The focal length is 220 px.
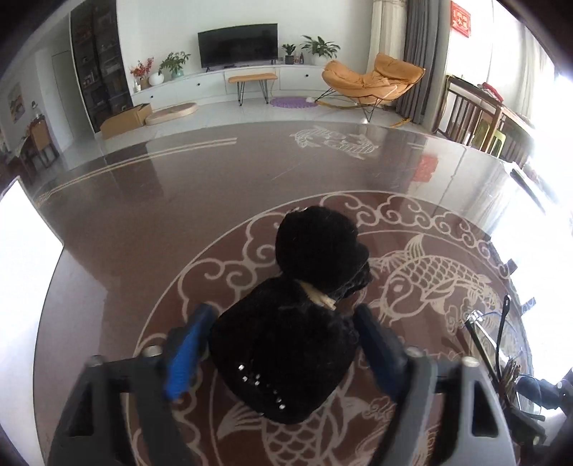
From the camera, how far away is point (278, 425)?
8.0 centimetres

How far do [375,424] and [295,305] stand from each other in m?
0.078

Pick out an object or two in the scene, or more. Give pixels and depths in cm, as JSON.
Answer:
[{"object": "worktop", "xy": [179, 201], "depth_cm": 17.6}]

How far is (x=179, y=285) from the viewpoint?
0.415 feet

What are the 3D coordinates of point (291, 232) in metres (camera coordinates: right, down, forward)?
(0.005, -0.008, 0.100)

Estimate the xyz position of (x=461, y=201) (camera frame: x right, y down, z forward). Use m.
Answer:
(0.202, -0.054, 0.181)

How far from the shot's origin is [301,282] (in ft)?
0.305

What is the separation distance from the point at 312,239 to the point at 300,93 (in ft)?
8.601

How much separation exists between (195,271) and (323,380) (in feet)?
0.331

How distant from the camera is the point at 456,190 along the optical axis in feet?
0.637

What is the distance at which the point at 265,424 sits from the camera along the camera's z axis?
0.081 meters

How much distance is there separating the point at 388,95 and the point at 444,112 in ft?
2.895

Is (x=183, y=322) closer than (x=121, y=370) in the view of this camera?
No

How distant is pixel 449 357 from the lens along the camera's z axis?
0.092 m

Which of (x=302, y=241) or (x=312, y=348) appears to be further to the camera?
(x=302, y=241)

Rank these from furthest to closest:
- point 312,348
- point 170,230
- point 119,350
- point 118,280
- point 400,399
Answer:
1. point 170,230
2. point 118,280
3. point 119,350
4. point 312,348
5. point 400,399

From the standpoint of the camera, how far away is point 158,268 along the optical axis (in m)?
0.134

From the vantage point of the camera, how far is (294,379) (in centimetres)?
6.8
